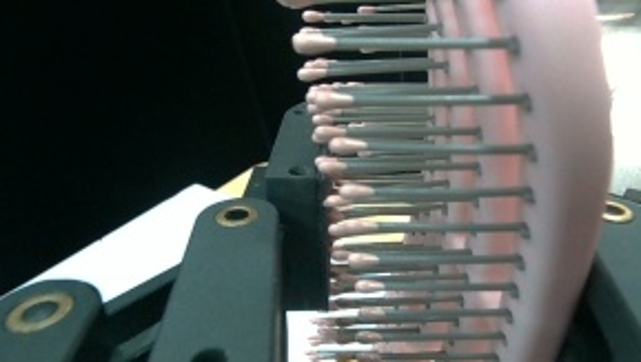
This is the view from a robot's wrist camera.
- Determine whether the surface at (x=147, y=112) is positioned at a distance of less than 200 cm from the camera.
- Yes.
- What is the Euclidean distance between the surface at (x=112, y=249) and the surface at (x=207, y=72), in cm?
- Close to 79.5 cm.
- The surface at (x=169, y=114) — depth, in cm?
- 120.5 cm.
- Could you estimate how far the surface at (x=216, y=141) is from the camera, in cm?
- It's about 130.0 cm away.
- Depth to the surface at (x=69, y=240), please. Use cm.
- Somewhere near 116.2 cm.
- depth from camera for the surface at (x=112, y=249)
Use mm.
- 519 mm.
